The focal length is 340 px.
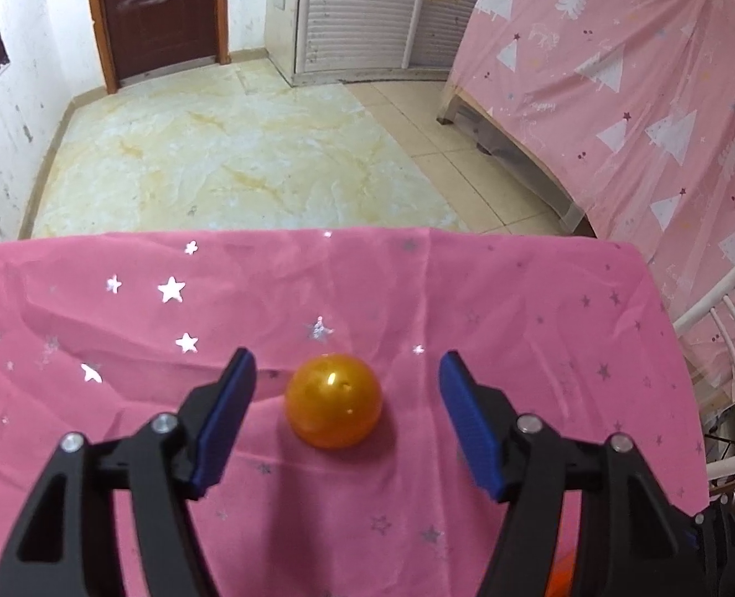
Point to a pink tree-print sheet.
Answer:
(635, 92)

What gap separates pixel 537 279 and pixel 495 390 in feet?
0.444

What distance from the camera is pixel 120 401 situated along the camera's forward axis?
0.400 feet

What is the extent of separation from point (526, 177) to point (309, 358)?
5.445ft

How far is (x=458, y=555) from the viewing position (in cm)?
11.6

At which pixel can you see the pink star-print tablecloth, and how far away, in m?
(64,323), 0.129 m

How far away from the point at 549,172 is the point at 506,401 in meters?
1.491

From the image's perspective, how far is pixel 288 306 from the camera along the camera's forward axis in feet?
0.536

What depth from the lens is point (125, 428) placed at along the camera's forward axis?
117 millimetres

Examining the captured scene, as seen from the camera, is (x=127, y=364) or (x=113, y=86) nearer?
(x=127, y=364)

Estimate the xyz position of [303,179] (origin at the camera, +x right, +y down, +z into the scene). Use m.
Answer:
(-0.258, -0.479, 1.300)

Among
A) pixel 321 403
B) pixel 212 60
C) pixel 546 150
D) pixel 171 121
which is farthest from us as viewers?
pixel 212 60

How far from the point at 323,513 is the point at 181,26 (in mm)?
2543

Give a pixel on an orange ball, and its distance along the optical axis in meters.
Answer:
(334, 401), 0.120 meters

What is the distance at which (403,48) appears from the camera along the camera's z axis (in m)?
1.759

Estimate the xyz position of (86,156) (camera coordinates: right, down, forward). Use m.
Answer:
(-1.436, -0.703, 1.184)

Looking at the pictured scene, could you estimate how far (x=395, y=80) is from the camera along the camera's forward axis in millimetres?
1935

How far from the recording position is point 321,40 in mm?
1499

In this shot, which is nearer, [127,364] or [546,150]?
[127,364]

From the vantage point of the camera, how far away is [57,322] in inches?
5.06
